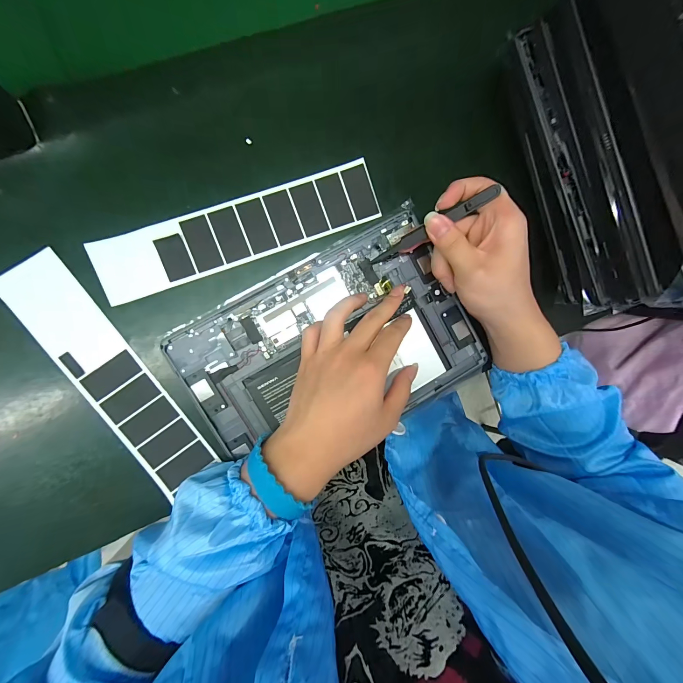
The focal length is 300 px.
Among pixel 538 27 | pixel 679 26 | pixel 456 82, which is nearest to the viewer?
pixel 679 26

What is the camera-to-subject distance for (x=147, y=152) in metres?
0.277

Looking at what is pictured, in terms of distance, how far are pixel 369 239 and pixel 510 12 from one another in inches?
9.43

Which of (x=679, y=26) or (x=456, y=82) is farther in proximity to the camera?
(x=456, y=82)

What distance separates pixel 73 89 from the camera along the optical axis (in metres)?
0.257

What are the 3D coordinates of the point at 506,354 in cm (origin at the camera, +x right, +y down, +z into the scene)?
(15.7, 1.3, 28.4)

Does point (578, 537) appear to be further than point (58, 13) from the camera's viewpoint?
No

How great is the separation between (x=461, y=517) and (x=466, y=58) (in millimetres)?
412

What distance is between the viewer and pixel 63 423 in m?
0.275

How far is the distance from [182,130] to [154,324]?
18.3 centimetres

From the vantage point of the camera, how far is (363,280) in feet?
0.917

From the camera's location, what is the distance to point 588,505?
206 mm

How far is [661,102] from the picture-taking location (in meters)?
0.194

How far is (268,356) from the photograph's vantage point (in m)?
0.269

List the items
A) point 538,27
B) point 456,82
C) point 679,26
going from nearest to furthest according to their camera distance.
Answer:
point 679,26, point 538,27, point 456,82

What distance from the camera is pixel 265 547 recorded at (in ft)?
0.658

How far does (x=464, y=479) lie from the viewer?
0.253 metres

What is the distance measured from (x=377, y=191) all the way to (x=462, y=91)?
13.1 cm

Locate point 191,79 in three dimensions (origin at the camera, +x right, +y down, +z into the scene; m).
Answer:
(-0.137, -0.239, 0.274)

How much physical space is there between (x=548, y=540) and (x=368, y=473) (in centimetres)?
16.3

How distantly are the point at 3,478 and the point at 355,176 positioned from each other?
430 mm

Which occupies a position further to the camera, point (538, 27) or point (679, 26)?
point (538, 27)

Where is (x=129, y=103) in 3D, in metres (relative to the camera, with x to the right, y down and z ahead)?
(-0.191, -0.215, 0.271)
